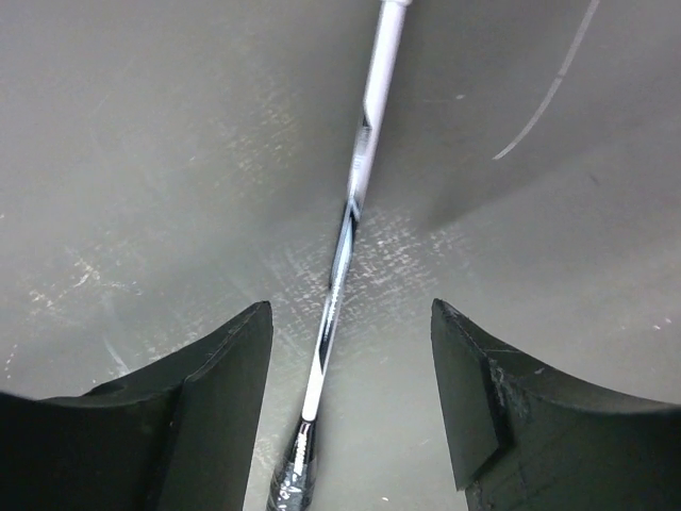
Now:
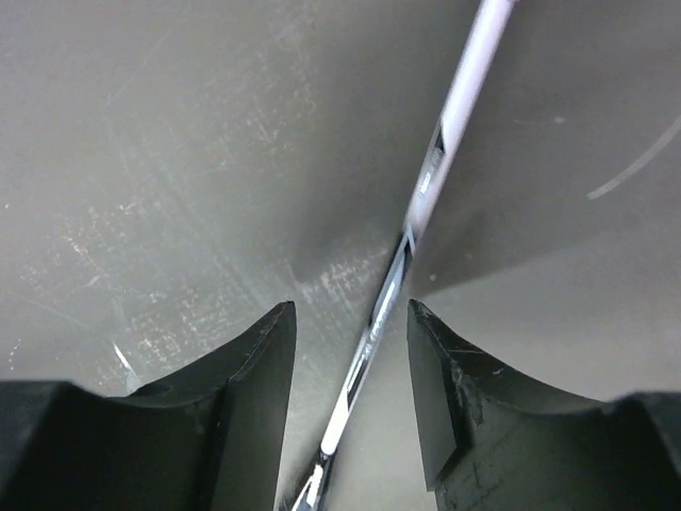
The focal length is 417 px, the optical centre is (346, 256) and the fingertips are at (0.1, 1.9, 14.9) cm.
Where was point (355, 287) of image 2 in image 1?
[316, 259]
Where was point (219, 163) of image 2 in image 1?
[189, 159]
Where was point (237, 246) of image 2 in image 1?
[211, 232]
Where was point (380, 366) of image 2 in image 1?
[347, 331]
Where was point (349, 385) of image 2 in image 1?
[320, 353]
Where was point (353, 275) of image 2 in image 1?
[313, 248]
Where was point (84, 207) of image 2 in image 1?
[73, 210]
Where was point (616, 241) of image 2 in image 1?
[524, 194]
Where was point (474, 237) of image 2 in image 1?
[408, 201]
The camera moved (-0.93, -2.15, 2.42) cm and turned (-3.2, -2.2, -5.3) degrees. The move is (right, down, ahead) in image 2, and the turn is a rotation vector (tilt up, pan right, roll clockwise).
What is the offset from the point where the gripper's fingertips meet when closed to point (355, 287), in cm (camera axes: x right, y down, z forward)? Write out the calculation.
Same point in image 1: (316, 259)
Lens distortion: small
Without the rotation = (316, 259) rotated by (3.2, 2.2, 5.3) degrees = (333, 234)
Parallax in y = 234 − 287 = -53 px
Pixels from centre = 234 − 256 = -22 px
Depth = (focal length × move down − pixels from centre × move ahead) / parallax = (417 × (-2.15) − (-22) × 2.42) / (-53) = (-896.55 − (-53.24)) / (-53) = -843.31 / (-53) = 15.9 cm
Right of the camera = (x − centre x) × depth / focal length = (355 − 346) × 15.9 / 417 = 0.3 cm
Down from the camera = (y − centre y) × depth / focal length = (287 − 256) × 15.9 / 417 = 1.2 cm
From the fingertips = (right, down, depth) − fingertips = (0.3, 1.2, 15.9) − (0.1, 1.9, 14.9) = (0.2, -0.7, 1.0) cm
If I closed now, would that point be between the fingertips? maybe
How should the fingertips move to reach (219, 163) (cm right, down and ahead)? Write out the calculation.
Same point in image 1: (189, 159)
Lens distortion: small
Without the rotation = (189, 159) rotated by (3.2, 2.2, 5.3) degrees = (215, 122)
Parallax in y = 122 − 163 = -41 px
Pixels from centre = 122 − 256 = -134 px
Depth = (focal length × move down − pixels from centre × move ahead) / parallax = (417 × (-2.15) − (-134) × 2.42) / (-41) = (-896.55 − (-324.28)) / (-41) = -572.27 / (-41) = 14.0 cm
Right of the camera = (x − centre x) × depth / focal length = (219 − 346) × 14.0 / 417 = -4.3 cm
Down from the camera = (y − centre y) × depth / focal length = (163 − 256) × 14.0 / 417 = -3.1 cm
From the fingertips = (right, down, depth) − fingertips = (-4.3, -3.1, 14.0) − (0.1, 1.9, 14.9) = (-4.4, -5.0, -0.9) cm
If I closed now, would that point be between the fingertips? no
